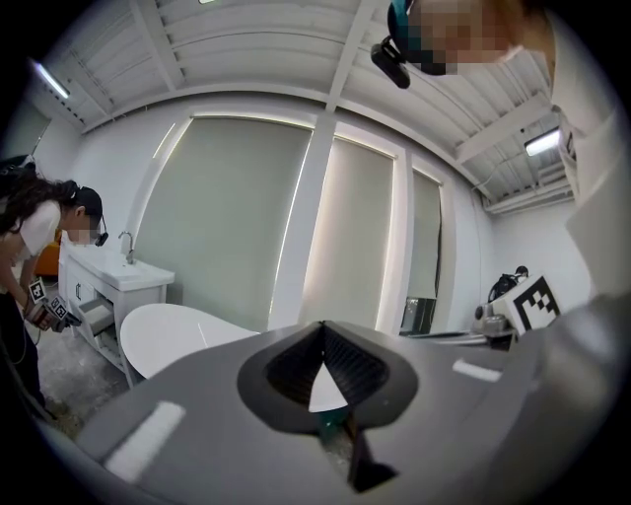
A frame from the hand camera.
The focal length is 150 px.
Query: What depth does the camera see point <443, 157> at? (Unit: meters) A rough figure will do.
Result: ~1.3 meters
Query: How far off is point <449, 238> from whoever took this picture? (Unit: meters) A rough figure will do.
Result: ~1.5 meters
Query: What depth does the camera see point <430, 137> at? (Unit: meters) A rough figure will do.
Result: ~1.2 meters
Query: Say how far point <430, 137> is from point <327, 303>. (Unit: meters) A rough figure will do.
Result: ~2.1 meters
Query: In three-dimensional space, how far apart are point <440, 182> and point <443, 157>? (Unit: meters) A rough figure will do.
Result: ~0.4 meters
